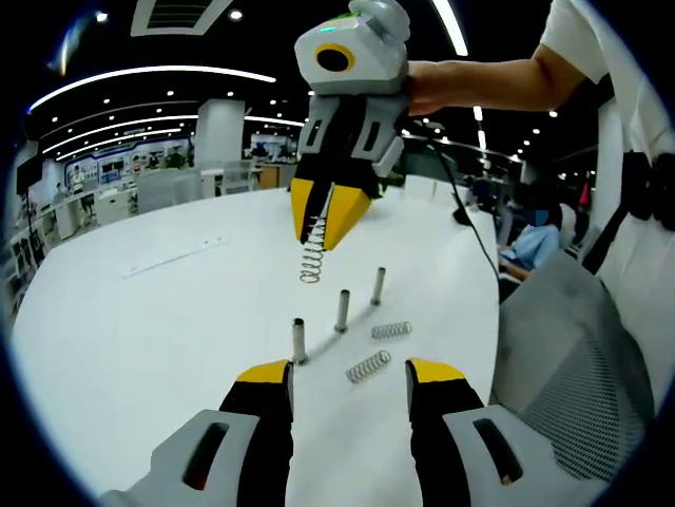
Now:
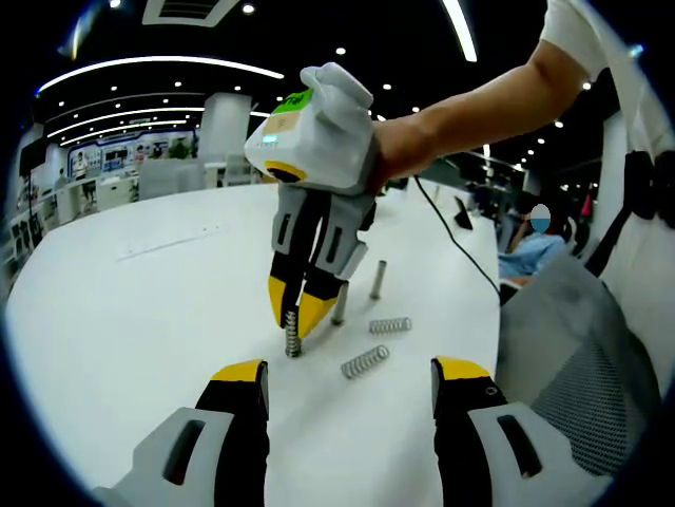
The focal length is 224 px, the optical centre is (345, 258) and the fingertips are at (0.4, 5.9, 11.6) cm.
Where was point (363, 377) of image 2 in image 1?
[366, 381]
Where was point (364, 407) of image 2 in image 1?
[368, 409]
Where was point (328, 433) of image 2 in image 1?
[336, 435]
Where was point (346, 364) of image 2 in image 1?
[350, 370]
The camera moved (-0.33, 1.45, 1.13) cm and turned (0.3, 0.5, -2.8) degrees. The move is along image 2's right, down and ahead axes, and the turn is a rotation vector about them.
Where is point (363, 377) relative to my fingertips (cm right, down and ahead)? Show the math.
In image 1: (366, 381)
Lens distortion: too large to triangulate
Depth by eye ≈ 19.6 cm
Right of the camera ≈ 1.7 cm
Down from the camera ≈ 11.7 cm
From the fingertips = (right, down, depth) - fingertips = (1.7, 11.7, 19.6) - (0.4, 5.9, 11.6) = (1.3, 5.8, 8.0) cm
Between the fingers? no
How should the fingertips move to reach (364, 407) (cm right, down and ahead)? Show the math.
In image 1: (368, 409)
Lens distortion: too large to triangulate
Depth by eye ≈ 16.5 cm
Right of the camera ≈ 1.6 cm
Down from the camera ≈ 13.1 cm
From the fingertips = (right, down, depth) - fingertips = (1.6, 13.1, 16.5) - (0.4, 5.9, 11.6) = (1.2, 7.2, 4.9) cm
Between the fingers? no
